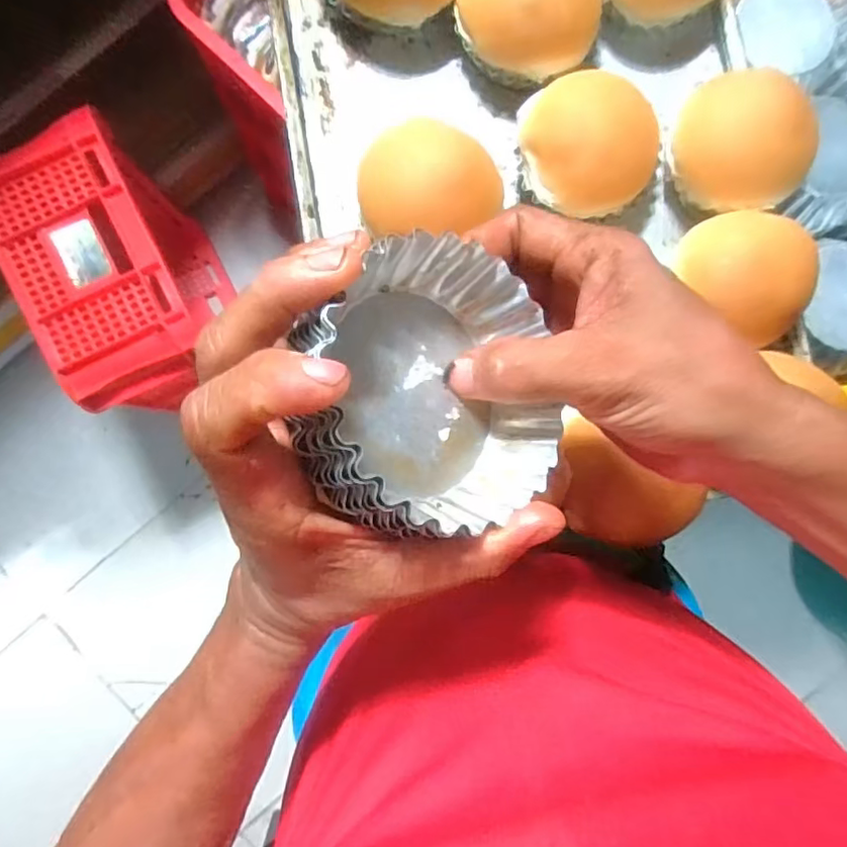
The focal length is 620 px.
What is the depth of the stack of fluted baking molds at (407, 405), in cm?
23.5
